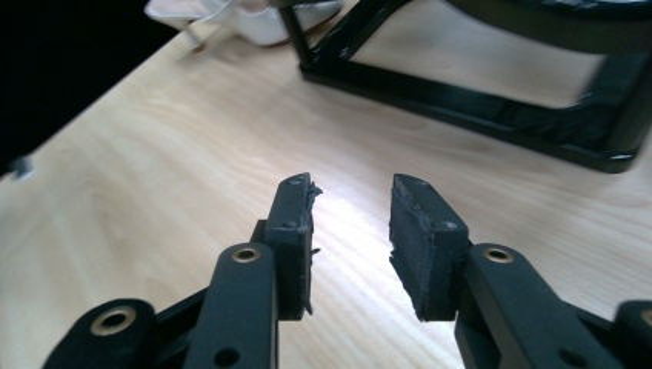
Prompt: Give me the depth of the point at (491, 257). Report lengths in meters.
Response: ~0.071m

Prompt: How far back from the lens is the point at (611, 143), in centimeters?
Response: ~18.2cm

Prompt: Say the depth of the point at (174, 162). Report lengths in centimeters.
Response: ~32.7cm

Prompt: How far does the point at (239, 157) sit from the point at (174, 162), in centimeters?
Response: ~7.5cm

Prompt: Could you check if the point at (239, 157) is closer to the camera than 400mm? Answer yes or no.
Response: Yes

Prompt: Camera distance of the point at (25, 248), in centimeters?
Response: ~32.8cm

